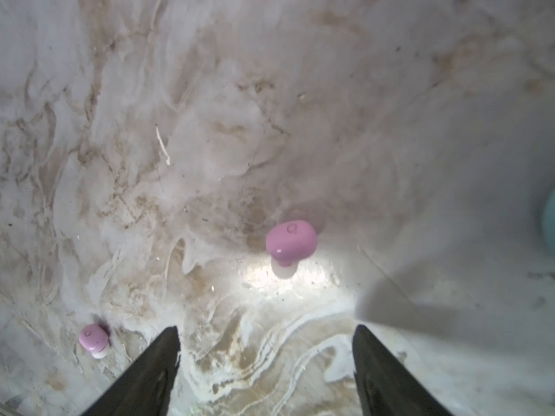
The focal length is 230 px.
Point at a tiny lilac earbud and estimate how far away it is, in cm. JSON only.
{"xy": [94, 338], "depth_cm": 18.2}
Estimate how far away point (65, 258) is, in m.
0.185
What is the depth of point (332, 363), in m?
0.116
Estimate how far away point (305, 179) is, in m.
0.097
